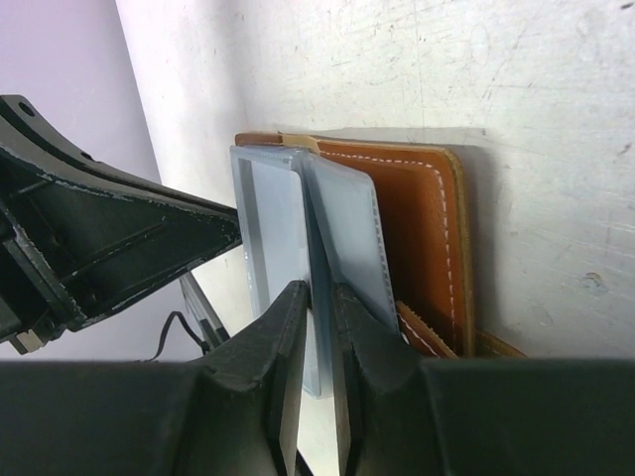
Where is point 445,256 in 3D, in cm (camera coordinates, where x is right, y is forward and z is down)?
(2.9, 9.5, 0.4)

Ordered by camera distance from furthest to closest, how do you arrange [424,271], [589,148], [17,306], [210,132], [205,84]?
[210,132] > [205,84] > [17,306] > [424,271] > [589,148]

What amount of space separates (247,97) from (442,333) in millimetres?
146

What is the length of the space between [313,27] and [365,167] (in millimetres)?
48

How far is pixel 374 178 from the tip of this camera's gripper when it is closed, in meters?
0.050

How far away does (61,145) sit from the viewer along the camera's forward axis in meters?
0.196

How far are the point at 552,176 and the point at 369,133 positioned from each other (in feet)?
0.182

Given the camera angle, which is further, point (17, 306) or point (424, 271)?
point (17, 306)

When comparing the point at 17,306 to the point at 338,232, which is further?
the point at 17,306

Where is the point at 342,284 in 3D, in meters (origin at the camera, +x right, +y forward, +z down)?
(0.008, 0.135, 0.014)

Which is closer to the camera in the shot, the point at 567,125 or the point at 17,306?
the point at 567,125

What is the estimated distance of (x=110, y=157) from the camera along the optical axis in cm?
66.7

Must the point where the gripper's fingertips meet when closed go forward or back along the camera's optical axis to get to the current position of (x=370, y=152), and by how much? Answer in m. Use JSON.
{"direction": "back", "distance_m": 0.037}

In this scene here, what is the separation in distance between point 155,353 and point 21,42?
1.739 ft

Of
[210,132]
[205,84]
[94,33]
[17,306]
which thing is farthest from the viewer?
[94,33]

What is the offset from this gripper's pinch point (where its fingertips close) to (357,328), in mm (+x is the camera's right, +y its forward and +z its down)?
(9, -51, 3)

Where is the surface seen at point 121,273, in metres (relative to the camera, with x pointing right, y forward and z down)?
(-0.088, 0.195, 0.016)

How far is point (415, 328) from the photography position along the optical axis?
0.105m

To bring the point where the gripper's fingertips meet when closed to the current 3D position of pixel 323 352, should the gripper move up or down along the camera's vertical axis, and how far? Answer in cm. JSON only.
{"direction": "down", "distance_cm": 2.4}

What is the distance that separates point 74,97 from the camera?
0.628 m

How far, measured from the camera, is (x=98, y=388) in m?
0.033

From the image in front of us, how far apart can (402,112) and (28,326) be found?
0.541 feet

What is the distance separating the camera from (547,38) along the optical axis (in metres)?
0.066

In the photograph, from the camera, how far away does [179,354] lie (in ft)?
2.658

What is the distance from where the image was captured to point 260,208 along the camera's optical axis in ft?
0.595

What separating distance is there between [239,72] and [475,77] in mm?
146

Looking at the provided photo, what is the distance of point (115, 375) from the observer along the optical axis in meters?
0.033
